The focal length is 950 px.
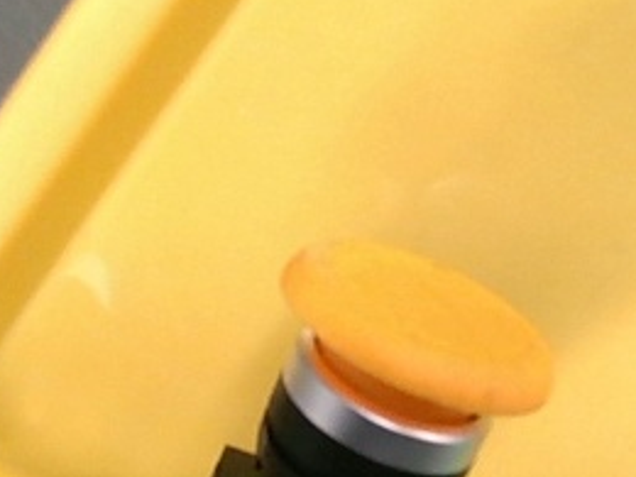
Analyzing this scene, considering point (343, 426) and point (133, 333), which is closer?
point (343, 426)

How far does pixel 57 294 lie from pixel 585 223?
0.12m

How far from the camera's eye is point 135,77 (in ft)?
0.60

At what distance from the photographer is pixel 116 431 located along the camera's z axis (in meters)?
0.22

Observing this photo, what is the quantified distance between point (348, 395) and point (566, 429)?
0.12 meters

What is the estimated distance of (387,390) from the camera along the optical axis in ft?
0.41

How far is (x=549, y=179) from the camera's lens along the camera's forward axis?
215mm

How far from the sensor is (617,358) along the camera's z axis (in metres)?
0.23

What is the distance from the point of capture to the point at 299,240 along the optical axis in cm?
21.3

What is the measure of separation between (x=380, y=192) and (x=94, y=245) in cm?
6.5

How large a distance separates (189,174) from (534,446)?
0.347 feet

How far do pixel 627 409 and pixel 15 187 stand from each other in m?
0.15

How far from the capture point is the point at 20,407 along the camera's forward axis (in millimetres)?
216

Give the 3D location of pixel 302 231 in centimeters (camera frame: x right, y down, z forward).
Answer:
(-0.4, -0.1, 21.3)

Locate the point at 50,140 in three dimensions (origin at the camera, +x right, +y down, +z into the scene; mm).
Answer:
(-50, -18, 176)

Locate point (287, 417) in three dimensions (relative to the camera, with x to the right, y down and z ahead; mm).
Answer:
(-4, 25, 132)

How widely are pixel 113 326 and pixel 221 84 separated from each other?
5.9cm

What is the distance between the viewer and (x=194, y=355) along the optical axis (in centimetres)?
21.7

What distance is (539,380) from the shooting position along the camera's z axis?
0.428 ft

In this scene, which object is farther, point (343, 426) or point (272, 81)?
point (272, 81)
